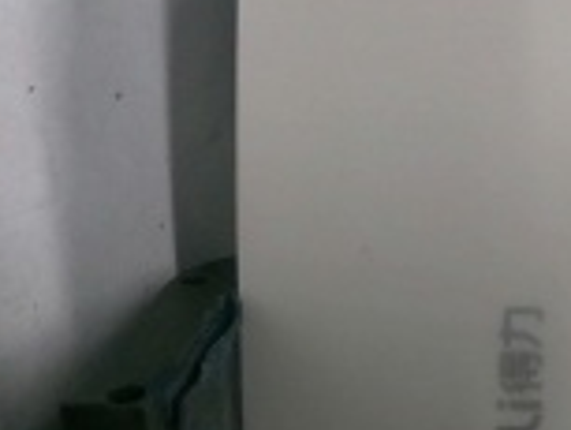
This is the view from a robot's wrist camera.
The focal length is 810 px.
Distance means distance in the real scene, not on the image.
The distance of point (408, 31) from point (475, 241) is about 23mm.
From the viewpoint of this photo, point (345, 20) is 87mm away.
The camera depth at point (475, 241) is 84mm.
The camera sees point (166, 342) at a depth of 78mm.
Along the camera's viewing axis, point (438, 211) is 84mm out.
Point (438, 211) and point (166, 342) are 30mm apart.
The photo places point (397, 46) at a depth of 85mm.
